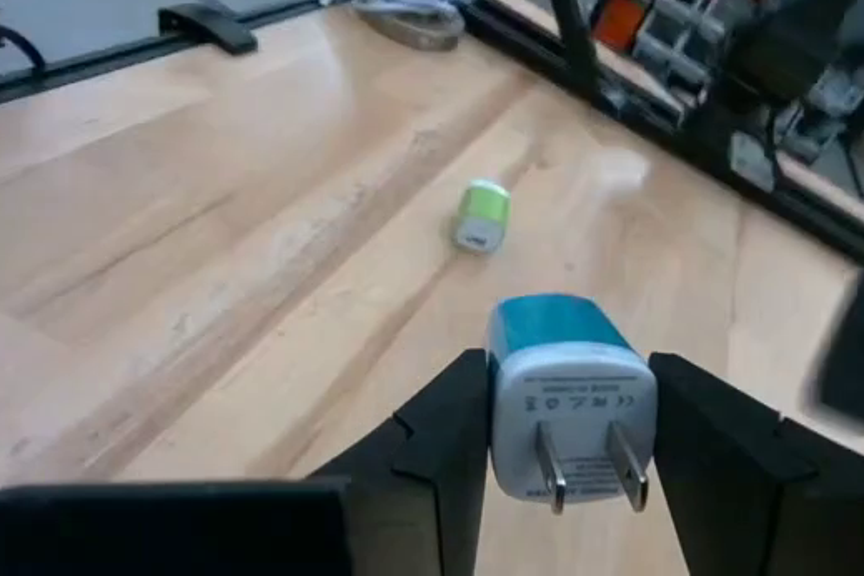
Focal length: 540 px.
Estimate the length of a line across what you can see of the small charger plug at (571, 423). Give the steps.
Actual size ≈ 4.2 cm
Edges: (571, 295), (571, 503)
Size in pixels = 503 − 295 = 208 px
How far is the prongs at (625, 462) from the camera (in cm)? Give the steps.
Actual size ≈ 1.3 cm
Edges: (608, 428), (645, 502)
Size in pixels = √((645 − 608)² + (502 − 428)²) = 83 px
Distance = focal length × actual size / size in pixels = 540 × 1.3 / 83 = 8.5 cm
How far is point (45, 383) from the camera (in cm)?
19.4
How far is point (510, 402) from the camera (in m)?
0.091
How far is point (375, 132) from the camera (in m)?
0.374
